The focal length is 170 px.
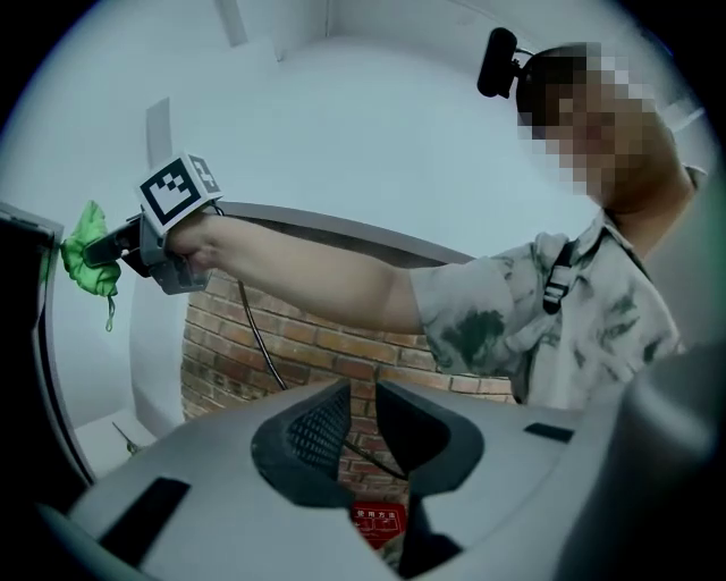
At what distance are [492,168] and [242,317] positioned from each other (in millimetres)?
923

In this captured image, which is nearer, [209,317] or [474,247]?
[474,247]

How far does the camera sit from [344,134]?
0.371m

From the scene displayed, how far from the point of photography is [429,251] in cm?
40.2

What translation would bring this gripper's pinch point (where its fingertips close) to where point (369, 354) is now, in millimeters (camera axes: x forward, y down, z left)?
(353, 123, -8)

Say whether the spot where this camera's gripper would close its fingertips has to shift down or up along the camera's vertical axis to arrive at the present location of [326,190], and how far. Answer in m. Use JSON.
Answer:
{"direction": "up", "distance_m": 0.285}

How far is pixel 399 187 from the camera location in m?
0.365

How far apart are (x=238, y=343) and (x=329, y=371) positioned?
0.287 meters

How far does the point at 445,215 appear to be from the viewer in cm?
36.9

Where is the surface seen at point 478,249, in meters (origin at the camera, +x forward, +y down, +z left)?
(0.368, -0.106, -0.282)

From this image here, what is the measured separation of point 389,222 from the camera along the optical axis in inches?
13.88

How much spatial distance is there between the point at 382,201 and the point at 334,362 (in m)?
0.432

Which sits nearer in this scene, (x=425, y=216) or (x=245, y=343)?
(x=425, y=216)

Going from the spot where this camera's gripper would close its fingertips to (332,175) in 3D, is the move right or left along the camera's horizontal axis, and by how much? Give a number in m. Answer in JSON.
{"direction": "left", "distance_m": 0.080}

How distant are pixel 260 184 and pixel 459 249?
50.3 cm

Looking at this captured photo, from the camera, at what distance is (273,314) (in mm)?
453

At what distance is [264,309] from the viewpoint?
0.452 meters

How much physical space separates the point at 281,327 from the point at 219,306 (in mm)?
223

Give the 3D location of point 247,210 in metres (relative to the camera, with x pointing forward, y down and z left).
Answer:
(0.371, -0.212, 0.300)

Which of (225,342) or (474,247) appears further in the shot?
(225,342)

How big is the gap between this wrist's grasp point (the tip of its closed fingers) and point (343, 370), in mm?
388

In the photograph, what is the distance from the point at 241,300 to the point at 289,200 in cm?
32.4

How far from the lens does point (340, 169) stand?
358 mm

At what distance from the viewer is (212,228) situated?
0.521 ft

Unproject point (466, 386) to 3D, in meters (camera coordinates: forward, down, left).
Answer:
(0.470, 0.310, -0.339)
